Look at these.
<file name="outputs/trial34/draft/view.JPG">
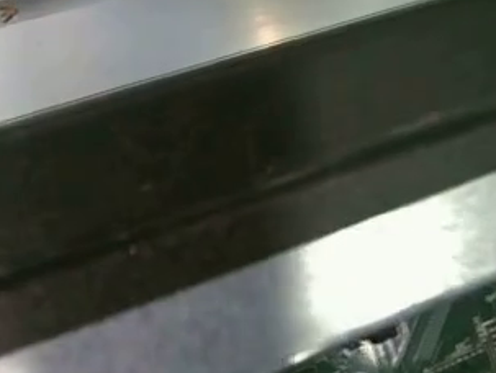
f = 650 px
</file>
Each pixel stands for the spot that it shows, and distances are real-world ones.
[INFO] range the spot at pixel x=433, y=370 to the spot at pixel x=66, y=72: 6 inches.
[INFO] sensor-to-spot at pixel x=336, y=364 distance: 8 inches.
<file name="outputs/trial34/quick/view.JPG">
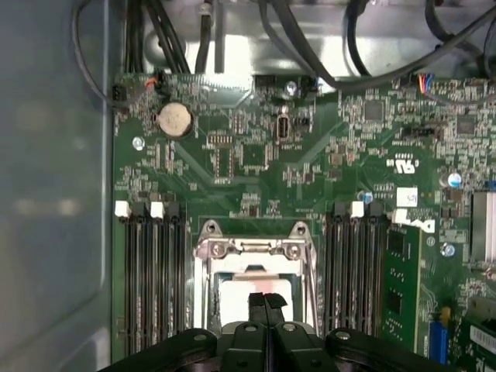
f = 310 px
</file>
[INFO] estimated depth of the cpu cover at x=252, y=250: 7 inches.
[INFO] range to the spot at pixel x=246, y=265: 7 inches.
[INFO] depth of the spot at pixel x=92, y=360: 7 inches.
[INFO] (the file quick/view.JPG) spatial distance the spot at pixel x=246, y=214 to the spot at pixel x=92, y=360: 5 inches.
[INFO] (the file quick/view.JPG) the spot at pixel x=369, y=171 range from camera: 8 inches.
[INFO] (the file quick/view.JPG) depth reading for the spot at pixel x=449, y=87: 7 inches.
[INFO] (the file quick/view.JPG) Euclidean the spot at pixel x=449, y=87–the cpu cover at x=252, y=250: 6 inches.
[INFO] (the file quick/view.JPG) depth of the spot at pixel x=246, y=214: 8 inches.
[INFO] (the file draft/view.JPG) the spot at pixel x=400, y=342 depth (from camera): 8 inches.
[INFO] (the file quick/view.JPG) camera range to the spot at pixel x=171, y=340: 4 inches.
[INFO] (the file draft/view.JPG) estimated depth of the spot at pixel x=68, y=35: 8 inches.
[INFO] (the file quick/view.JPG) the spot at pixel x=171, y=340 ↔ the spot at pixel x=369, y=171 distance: 6 inches.
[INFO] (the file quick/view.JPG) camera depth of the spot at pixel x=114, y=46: 8 inches.
